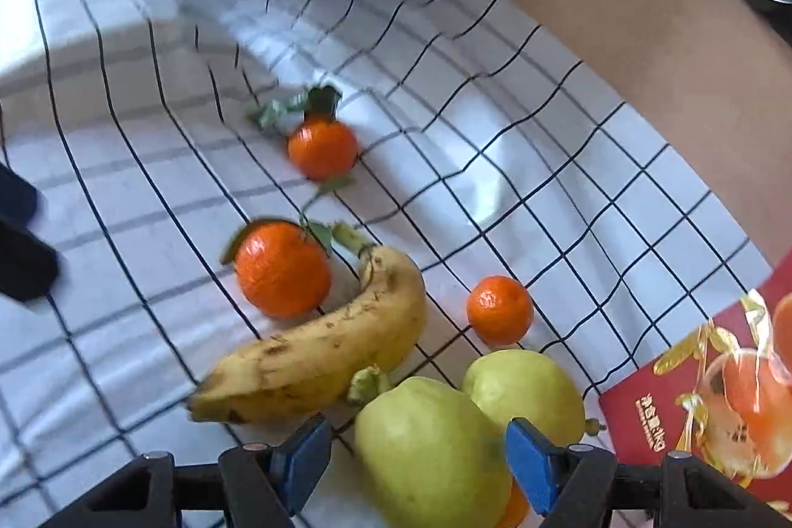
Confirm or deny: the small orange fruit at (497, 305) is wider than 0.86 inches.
Yes
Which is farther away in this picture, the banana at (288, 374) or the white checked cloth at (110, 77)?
white checked cloth
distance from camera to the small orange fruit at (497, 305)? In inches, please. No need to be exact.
10
